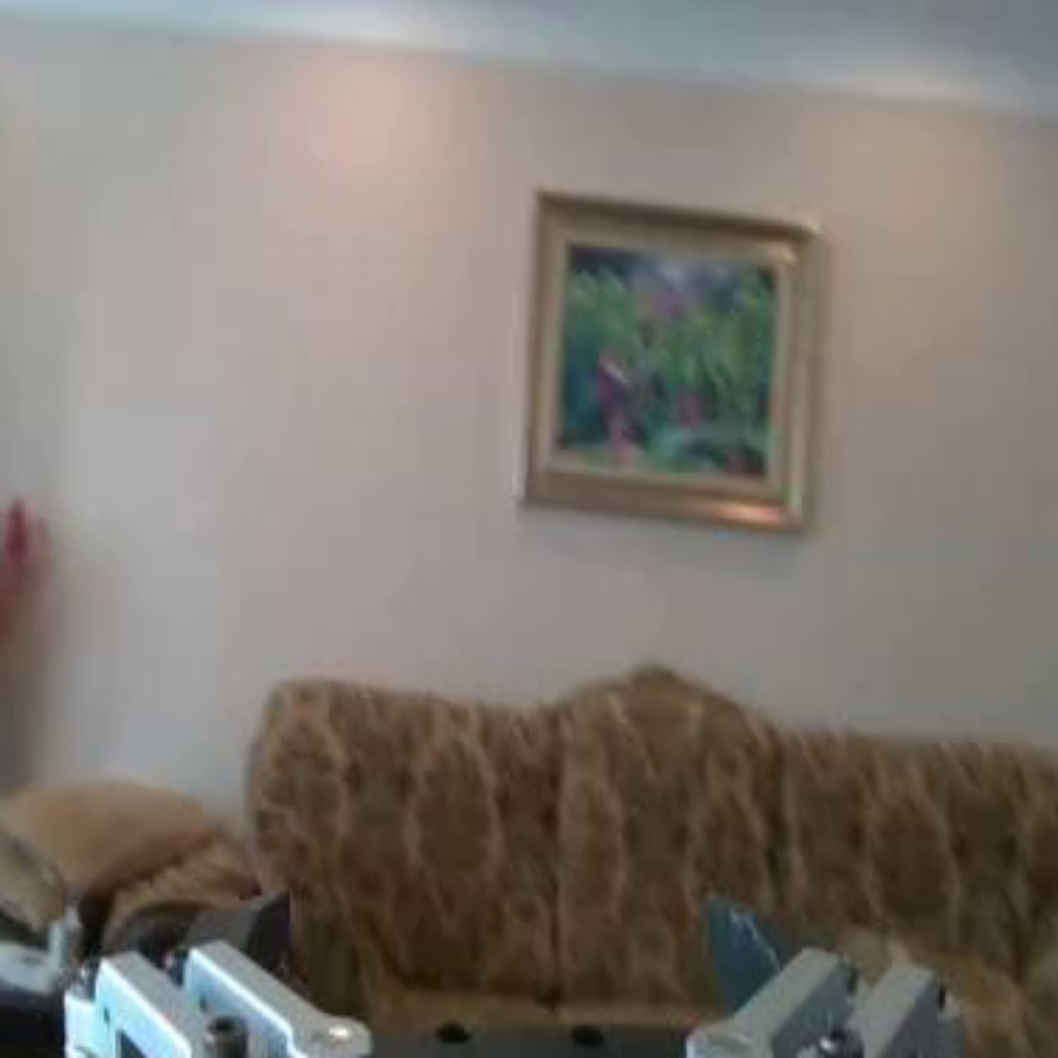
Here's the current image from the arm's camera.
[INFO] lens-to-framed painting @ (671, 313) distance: 8 ft
